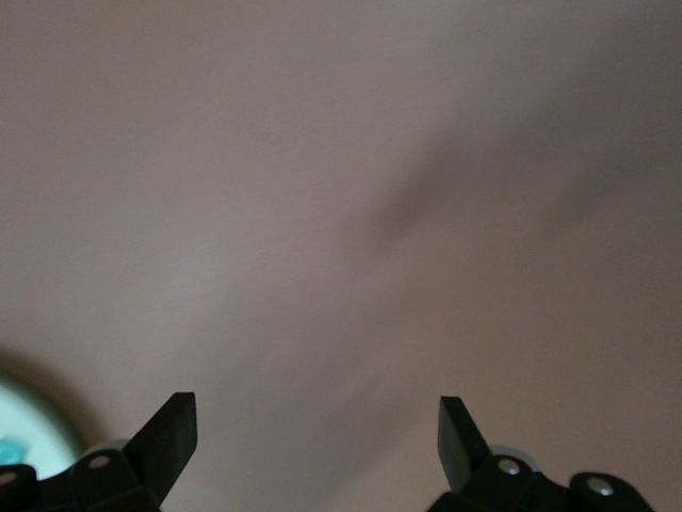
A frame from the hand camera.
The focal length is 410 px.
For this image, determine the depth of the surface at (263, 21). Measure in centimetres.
23.7

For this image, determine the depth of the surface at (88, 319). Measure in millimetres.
301

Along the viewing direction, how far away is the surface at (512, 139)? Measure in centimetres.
24.2

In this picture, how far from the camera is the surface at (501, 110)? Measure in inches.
9.4

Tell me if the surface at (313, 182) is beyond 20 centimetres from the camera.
yes

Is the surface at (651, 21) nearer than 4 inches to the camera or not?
no

